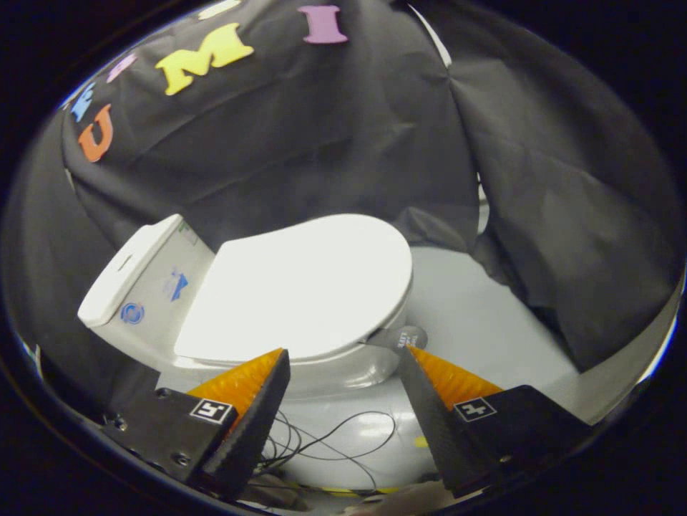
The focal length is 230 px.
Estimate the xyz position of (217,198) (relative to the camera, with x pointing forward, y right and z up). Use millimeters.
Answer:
(935, -591, 324)

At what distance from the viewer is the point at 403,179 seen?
3.003ft

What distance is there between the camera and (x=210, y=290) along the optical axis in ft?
1.464

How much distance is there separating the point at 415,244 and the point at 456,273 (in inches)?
11.32

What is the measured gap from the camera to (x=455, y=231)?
96.1 centimetres

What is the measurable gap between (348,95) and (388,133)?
0.248 metres

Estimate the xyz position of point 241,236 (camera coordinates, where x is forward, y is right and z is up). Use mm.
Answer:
(1122, -534, 128)

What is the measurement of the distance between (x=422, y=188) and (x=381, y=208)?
221 mm

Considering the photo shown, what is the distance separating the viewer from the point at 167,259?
40.6 cm

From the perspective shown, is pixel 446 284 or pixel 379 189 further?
pixel 379 189

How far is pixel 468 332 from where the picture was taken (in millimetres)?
558

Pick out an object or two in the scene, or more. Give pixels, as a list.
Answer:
- toilet lid (305,287)
- tank (144,287)

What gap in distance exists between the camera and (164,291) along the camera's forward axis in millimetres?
375

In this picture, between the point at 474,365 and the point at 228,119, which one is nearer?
the point at 474,365

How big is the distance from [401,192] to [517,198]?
53.8 centimetres

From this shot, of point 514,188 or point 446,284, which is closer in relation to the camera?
point 514,188

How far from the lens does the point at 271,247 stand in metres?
0.493

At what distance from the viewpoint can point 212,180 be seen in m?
0.864
